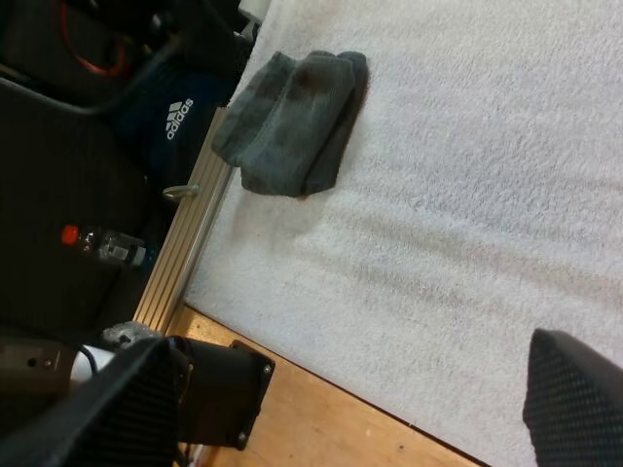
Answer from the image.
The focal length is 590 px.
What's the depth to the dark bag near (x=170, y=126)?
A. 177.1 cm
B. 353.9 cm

A

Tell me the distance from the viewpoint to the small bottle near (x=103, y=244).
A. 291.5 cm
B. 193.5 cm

B

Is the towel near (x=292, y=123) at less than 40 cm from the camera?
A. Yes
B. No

B

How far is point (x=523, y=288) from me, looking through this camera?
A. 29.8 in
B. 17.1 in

B

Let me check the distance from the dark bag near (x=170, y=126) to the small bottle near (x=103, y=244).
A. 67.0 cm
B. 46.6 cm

B

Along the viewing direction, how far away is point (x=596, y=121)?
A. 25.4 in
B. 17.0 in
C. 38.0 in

B

